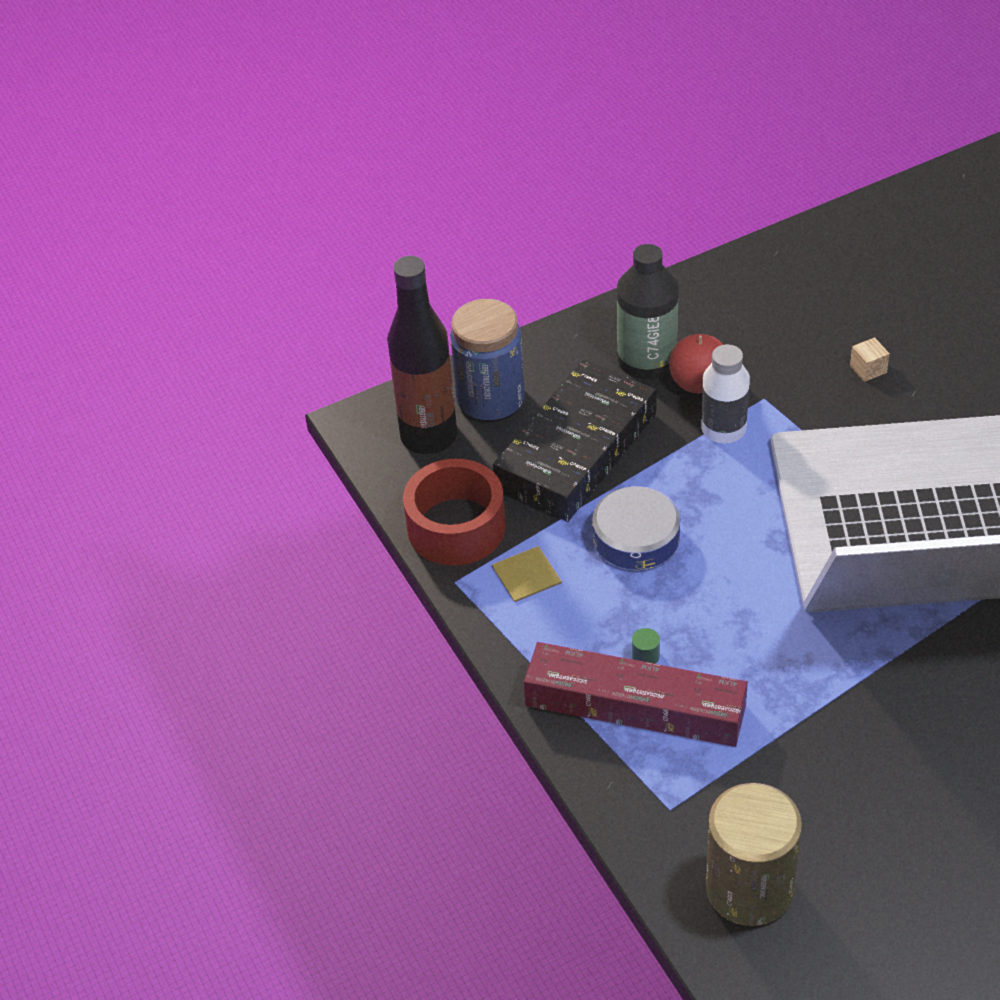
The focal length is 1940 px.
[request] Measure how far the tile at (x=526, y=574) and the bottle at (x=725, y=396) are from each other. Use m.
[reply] 0.27 metres.
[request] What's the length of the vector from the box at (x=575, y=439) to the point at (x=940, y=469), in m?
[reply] 0.36 metres.
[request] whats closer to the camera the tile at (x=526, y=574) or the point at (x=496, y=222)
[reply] The tile at (x=526, y=574).
